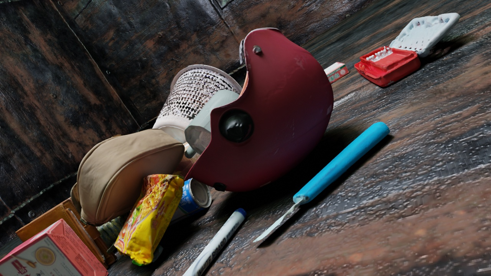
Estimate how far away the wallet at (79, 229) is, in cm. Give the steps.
Opposite edges: (62, 202), (107, 267)
Real span ≈ 12.9 cm
Span in the image = √((107 − 62)² + (267 − 202)²) = 79 px
Focal length ≈ 350 px
Distance = focal length × real span ÷ span in the image = 350 × 12.9 ÷ 79 = 57.2 cm
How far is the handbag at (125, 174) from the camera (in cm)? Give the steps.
Opposite edges: (80, 218), (172, 137)
Real span ≈ 20.9 cm
Span in the image = √((172 − 80)² + (218 − 137)²) = 123 px
Distance = focal length × real span ÷ span in the image = 350 × 20.9 ÷ 123 = 59.5 cm
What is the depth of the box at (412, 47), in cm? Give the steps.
Opposite edges: (367, 79), (457, 13)
Real span ≈ 20.4 cm
Span in the image = √((457 − 367)² + (79 − 13)²) = 112 px
Distance = focal length × real span ÷ span in the image = 350 × 20.4 ÷ 112 = 63.7 cm
